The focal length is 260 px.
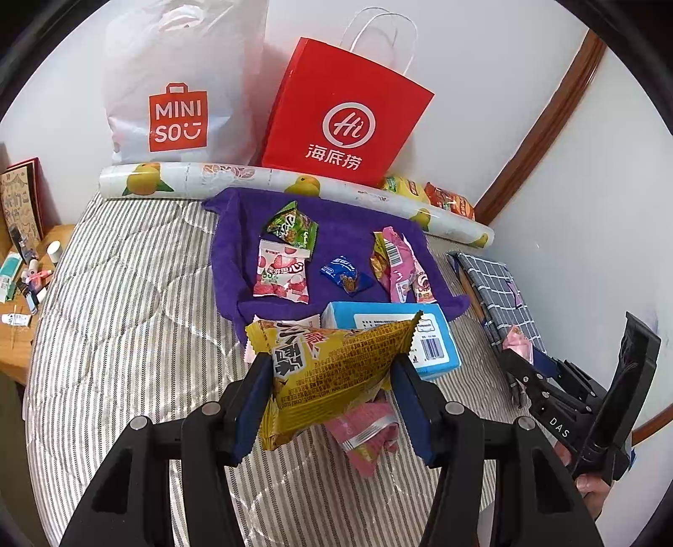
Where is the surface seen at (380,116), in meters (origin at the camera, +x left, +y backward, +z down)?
(-0.077, -0.339, -0.281)

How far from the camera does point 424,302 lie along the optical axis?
391 mm

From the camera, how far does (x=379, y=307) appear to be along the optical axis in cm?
27.4

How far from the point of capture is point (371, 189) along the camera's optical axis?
427mm

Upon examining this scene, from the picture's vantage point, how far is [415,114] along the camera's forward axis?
34.2cm

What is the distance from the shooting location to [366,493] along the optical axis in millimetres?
202

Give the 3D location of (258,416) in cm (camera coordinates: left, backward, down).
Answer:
(2.6, -8.2, 4.5)

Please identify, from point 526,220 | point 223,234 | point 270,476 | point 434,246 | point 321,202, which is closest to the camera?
point 270,476

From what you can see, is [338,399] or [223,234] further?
[223,234]

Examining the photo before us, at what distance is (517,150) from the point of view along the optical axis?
0.55m

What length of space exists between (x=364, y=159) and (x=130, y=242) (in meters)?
0.39

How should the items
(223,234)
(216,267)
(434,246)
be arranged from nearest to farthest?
(216,267) → (223,234) → (434,246)

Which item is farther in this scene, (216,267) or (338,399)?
(216,267)

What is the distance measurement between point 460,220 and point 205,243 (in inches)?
21.16

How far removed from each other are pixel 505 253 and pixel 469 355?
0.50 m

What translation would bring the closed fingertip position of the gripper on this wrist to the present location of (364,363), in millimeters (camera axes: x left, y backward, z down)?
(-14, 26, -5)

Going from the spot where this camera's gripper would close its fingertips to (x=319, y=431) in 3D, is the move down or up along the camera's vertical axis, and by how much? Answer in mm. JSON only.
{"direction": "down", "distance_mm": 102}

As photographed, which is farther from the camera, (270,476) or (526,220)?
(526,220)

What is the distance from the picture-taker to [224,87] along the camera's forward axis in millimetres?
229

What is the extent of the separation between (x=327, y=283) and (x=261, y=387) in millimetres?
257

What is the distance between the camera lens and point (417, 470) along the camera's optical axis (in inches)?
9.20

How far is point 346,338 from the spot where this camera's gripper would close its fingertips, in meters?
0.03

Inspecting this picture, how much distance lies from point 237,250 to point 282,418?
8.97 inches

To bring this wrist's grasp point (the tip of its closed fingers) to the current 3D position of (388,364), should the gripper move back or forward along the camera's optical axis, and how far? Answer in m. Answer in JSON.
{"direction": "back", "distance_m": 0.022}

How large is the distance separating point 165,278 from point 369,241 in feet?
1.05

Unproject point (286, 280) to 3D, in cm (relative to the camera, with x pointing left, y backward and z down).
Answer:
(5.3, -29.5, -1.4)

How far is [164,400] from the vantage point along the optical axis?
186mm
